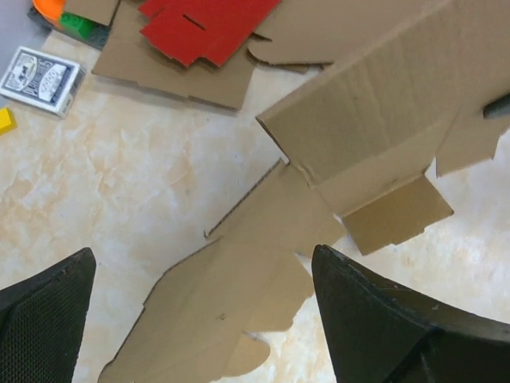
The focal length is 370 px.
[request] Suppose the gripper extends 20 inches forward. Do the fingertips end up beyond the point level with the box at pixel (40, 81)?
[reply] Yes.
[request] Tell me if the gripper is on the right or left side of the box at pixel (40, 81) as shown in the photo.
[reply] right
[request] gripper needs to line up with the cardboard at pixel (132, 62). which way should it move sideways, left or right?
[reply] left
